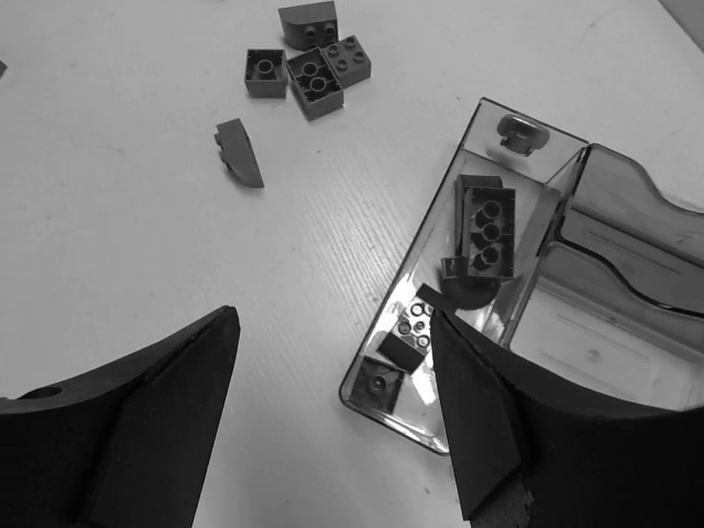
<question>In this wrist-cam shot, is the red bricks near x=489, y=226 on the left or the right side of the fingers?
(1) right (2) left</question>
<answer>1</answer>
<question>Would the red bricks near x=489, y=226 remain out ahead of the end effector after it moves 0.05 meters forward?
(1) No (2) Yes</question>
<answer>2</answer>
